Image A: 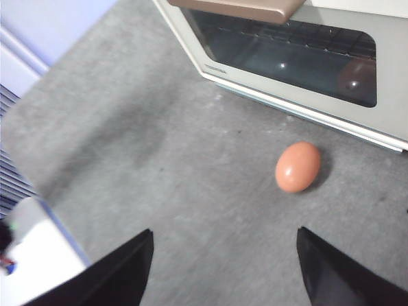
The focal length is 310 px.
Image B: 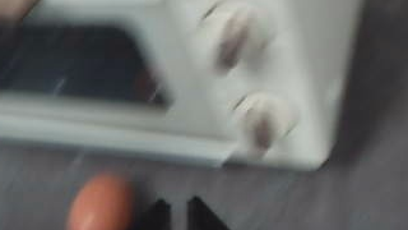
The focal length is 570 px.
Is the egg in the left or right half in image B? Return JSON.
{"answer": "left"}
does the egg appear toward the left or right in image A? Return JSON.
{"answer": "right"}
